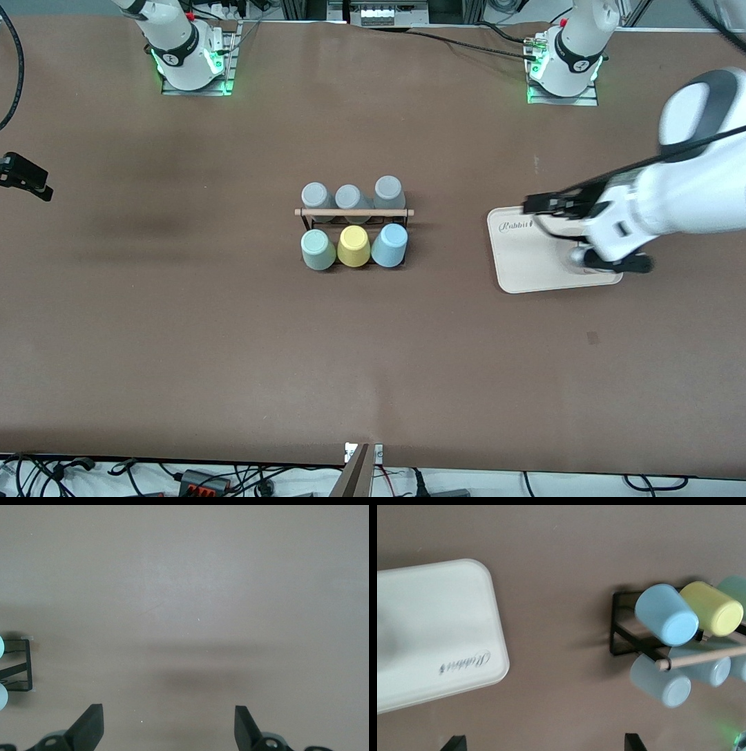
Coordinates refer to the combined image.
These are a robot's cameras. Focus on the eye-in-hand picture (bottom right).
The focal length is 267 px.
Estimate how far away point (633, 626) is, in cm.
54.7
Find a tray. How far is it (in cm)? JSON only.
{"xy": [424, 632], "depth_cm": 42.4}
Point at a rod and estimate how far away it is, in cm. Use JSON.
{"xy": [716, 655], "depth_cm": 39.6}
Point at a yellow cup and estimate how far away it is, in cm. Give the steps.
Pixel: (713, 606)
Opposite edges: (679, 592), (738, 625)
Span in the image = sqrt((738 - 679)**2 + (625 - 592)**2) = 68 px
Physical span ~ 10.2 cm
Depth = focal length * physical span / span in the image = 267 * 10.2 / 68 = 40.0 cm
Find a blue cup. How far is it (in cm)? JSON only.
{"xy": [665, 614], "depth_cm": 38.3}
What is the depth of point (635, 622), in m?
0.54
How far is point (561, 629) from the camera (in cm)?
50.1
